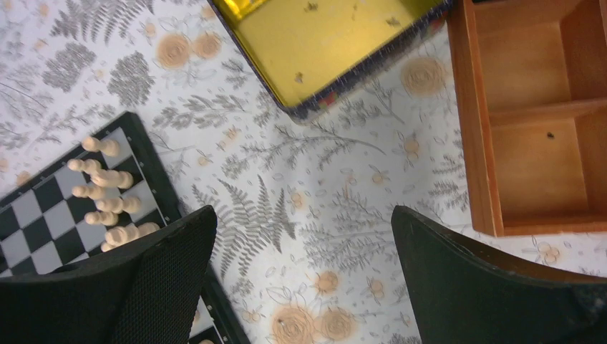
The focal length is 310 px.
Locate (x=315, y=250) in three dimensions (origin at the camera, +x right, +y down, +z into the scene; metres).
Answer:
(0.008, 0.070, 0.292)

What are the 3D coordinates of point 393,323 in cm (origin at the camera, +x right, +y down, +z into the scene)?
(7.7, 13.1, 27.4)

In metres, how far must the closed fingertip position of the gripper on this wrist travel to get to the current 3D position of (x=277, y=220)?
0.156

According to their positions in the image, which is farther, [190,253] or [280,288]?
[280,288]

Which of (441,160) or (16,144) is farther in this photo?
(16,144)

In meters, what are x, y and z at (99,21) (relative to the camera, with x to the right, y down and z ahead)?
(-0.244, -0.181, 0.360)

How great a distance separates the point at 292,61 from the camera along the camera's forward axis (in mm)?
306

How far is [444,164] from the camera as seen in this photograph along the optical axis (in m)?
0.275

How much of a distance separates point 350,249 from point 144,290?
0.728 ft

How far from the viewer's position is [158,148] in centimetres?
33.2

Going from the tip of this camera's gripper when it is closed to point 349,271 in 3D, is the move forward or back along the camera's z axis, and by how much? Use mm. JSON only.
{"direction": "forward", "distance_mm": 135}

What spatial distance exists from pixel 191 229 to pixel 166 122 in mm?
253

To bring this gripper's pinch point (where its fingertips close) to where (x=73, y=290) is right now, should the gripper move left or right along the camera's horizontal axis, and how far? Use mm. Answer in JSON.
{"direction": "left", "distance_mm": 44}

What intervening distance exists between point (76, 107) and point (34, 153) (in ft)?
0.255

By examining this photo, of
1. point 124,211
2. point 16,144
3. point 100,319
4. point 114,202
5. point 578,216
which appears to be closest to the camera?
point 100,319

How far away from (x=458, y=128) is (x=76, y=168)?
365mm

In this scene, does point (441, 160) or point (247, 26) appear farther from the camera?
point (247, 26)

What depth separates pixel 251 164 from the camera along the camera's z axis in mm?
310

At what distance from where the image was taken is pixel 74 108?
0.358 m

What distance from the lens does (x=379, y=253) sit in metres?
0.280

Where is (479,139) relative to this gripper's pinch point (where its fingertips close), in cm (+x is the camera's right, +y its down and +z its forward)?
(13.0, -4.5, 8.1)

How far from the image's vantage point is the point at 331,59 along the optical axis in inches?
11.73

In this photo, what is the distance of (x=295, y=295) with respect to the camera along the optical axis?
0.960 ft

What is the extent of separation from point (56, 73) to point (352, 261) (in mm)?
404

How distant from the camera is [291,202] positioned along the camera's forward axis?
30.0cm

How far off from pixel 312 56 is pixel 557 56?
21.2cm

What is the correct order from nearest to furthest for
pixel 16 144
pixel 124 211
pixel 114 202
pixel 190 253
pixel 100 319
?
1. pixel 100 319
2. pixel 190 253
3. pixel 114 202
4. pixel 124 211
5. pixel 16 144
